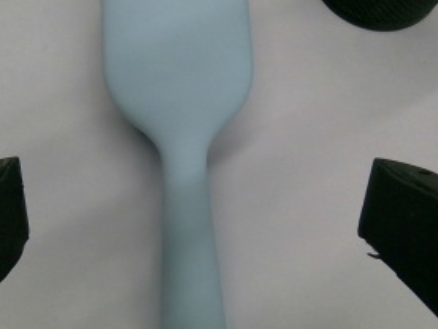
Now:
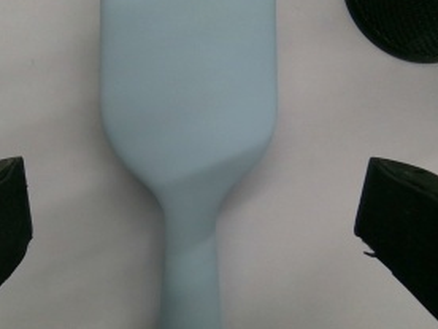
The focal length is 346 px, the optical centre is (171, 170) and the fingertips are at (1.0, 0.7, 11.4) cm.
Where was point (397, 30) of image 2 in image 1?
[357, 2]
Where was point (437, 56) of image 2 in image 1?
[397, 23]
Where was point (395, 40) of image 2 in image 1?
[358, 11]
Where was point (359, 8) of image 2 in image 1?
out of view
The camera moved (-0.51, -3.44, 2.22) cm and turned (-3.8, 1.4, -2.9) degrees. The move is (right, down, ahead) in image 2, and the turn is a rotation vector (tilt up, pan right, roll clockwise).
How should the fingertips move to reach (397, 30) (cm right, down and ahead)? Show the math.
In image 1: (357, 2)
Lens distortion: small
Corrected for the turn = (357, 2) rotated by (3.8, -1.4, 2.9) degrees = (361, -15)
Parallax in y = -15 − 30 = -45 px
Pixels from centre = -15 − 170 = -185 px
Depth = (focal length × move down − pixels from centre × move ahead) ÷ parallax = (346 × (-3.44) − (-185) × 2.22) ÷ (-45) = (-1190.24 − (-410.7)) ÷ (-45) = -779.54 ÷ (-45) = 17.3 cm
Right of the camera ≈ 11.5 cm
Down from the camera ≈ -7.0 cm
Offset = (right, down, depth) − fingertips = (11.5, -7.0, 17.3) − (1.0, 0.7, 11.4) = (10.5, -7.7, 5.9) cm
Is that point where the fingertips would close? no
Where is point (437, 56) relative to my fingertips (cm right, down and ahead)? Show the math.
In image 1: (397, 23)
Lens distortion: small
Corrected for the turn = (397, 23) rotated by (3.8, -1.4, 2.9) degrees = (399, 9)
Parallax in y = 9 − 56 = -47 px
Pixels from centre = 9 − 170 = -161 px
Depth = (focal length × move down − pixels from centre × move ahead) ÷ parallax = (346 × (-3.44) − (-161) × 2.22) ÷ (-47) = (-1190.24 − (-357.42)) ÷ (-47) = -832.82 ÷ (-47) = 17.7 cm
Right of the camera ≈ 13.8 cm
Down from the camera ≈ -5.9 cm
Offset = (right, down, depth) − fingertips = (13.8, -5.9, 17.7) − (1.0, 0.7, 11.4) = (12.8, -6.6, 6.3) cm
Is that point where the fingertips would close? no
